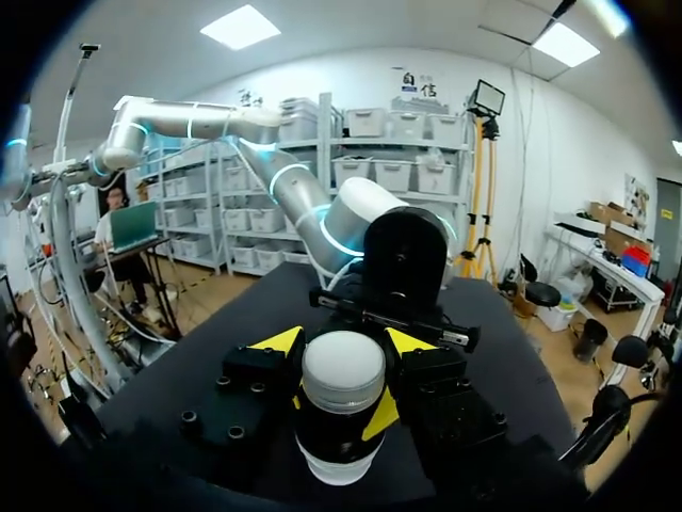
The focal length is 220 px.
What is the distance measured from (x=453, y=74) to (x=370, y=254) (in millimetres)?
2485

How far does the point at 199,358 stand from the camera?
28.8 cm

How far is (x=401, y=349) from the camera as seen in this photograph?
0.105 metres

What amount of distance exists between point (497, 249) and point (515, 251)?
24.4 cm

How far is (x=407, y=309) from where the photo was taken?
0.166 meters

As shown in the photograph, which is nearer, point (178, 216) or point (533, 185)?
point (533, 185)

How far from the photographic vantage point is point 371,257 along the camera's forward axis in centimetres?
18.2

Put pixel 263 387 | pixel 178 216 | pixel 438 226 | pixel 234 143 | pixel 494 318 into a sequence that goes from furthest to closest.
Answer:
1. pixel 178 216
2. pixel 234 143
3. pixel 494 318
4. pixel 438 226
5. pixel 263 387

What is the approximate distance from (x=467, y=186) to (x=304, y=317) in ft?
5.404

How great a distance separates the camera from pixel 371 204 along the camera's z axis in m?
0.314

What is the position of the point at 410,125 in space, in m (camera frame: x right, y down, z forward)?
(0.496, -0.965, 1.476)

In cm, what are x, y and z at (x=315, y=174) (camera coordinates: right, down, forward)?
(-25.0, -64.3, 178.9)

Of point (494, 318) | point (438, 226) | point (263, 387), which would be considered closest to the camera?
point (263, 387)

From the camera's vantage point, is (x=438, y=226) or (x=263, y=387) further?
(x=438, y=226)

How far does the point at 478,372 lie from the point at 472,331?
0.724ft

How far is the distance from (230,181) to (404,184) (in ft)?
5.369

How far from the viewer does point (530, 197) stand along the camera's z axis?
5.605 ft

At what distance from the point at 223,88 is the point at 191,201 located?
165.8 cm

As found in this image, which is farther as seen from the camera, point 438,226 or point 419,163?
point 419,163

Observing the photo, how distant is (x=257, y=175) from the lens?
0.484 metres

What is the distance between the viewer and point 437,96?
168.1 cm

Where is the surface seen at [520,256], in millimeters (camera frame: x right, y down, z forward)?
(1132, 32, 1135)

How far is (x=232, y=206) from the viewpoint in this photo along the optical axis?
7.756 feet
